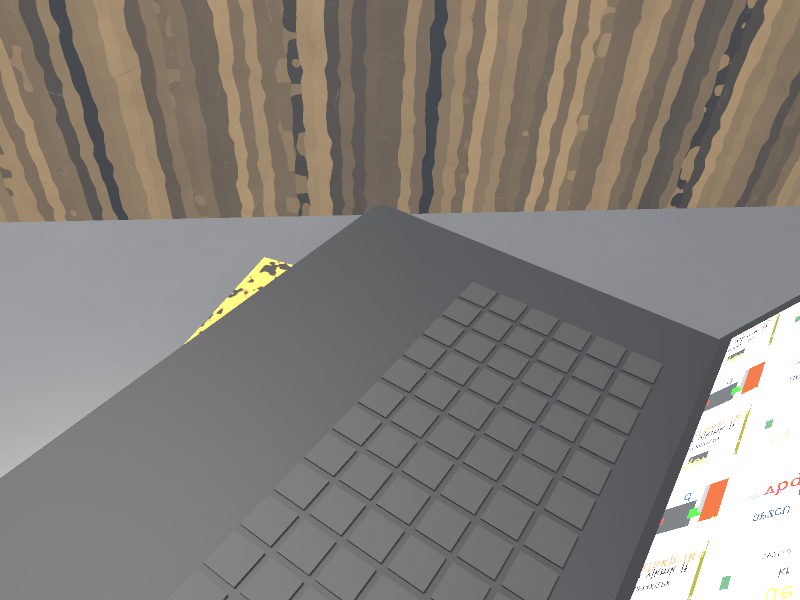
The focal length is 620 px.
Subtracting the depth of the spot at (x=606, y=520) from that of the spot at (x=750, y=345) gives 48 mm.
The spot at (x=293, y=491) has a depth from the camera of 253 mm.
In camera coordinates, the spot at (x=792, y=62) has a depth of 474 mm.
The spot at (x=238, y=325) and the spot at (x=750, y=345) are 256 mm apart.
